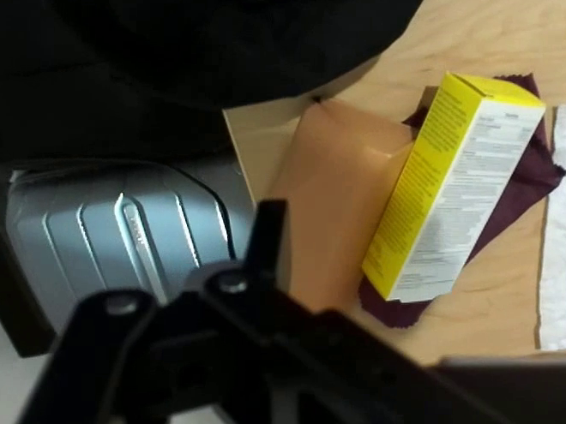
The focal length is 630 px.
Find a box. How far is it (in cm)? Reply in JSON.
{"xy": [484, 116], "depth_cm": 31.4}
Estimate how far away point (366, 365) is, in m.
0.087
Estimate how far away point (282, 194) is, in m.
0.375
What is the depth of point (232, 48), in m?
0.298
